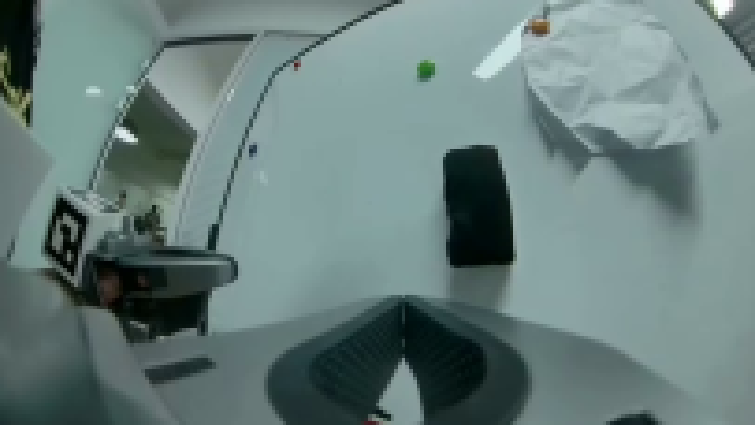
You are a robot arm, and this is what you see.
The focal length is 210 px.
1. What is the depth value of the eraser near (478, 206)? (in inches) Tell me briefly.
Roughly 6.9 inches from the viewpoint.
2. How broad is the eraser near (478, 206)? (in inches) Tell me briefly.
Best guess: 2.1 inches.
